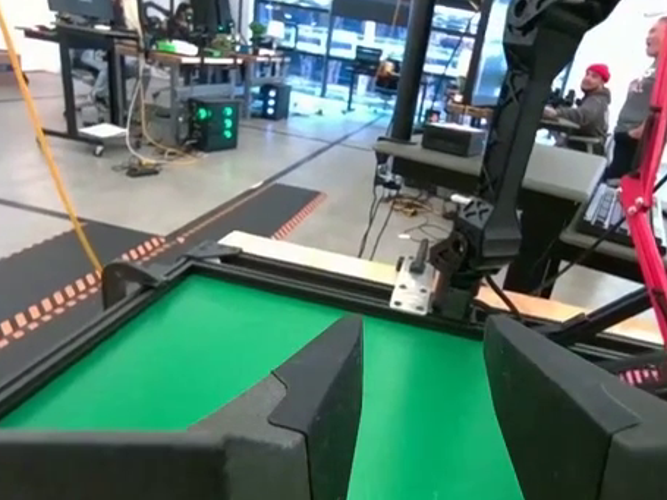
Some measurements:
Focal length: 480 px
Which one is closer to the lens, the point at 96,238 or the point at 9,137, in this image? The point at 96,238
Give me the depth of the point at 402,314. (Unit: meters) ~0.63 m
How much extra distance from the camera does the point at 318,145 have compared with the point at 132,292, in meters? ~4.84 m
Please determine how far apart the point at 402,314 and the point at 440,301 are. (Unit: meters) ~0.05 m
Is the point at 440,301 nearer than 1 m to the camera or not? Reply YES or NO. YES
